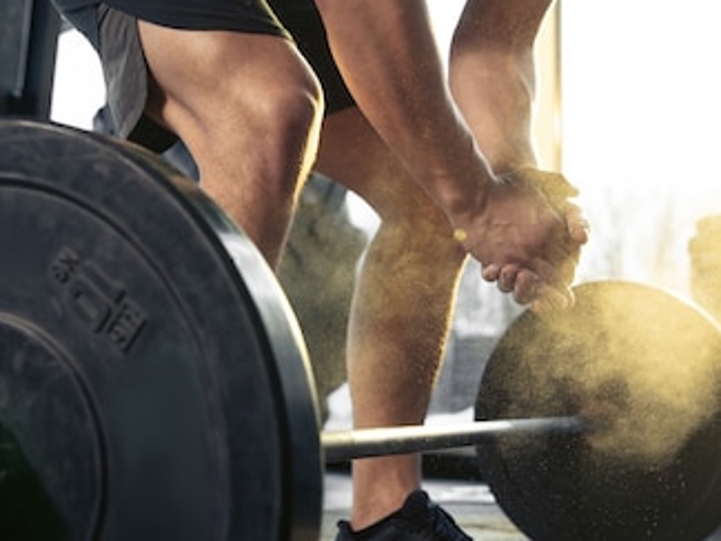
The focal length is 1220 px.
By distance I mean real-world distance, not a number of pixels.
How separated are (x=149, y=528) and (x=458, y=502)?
9.62ft

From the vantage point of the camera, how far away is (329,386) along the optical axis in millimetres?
4183

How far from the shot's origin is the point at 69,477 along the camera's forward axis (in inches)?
30.3

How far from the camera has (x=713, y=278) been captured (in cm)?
308

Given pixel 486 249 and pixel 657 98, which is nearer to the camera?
pixel 486 249

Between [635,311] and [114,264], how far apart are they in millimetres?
1340

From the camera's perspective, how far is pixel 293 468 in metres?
0.71

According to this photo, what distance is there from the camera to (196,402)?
29.2 inches

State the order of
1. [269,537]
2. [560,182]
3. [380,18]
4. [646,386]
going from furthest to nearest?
[646,386] > [560,182] > [380,18] > [269,537]

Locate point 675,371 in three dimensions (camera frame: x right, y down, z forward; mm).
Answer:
(510, 164, 1988)

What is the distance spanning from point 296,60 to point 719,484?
1115 millimetres

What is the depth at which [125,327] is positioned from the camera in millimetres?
766

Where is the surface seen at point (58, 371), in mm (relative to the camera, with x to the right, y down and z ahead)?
(-194, 65, 783)

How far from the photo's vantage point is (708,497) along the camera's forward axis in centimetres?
197

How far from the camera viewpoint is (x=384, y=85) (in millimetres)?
1161

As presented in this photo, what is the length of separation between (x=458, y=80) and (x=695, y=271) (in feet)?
5.66

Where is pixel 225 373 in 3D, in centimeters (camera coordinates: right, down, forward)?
(-8, 6, 73)

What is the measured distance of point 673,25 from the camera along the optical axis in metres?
4.30

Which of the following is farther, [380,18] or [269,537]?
[380,18]

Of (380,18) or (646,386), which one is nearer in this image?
(380,18)

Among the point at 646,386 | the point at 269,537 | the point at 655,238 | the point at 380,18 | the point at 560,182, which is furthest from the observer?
the point at 655,238

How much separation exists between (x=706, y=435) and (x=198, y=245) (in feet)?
4.69

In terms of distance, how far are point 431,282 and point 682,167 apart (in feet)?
8.91
